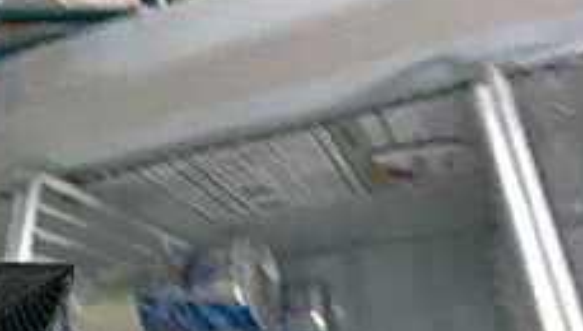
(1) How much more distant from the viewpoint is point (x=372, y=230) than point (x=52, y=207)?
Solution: 7.6 inches
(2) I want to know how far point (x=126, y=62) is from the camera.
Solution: 11.5 inches
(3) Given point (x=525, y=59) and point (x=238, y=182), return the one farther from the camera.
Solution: point (x=238, y=182)
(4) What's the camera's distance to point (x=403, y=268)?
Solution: 23.5 inches
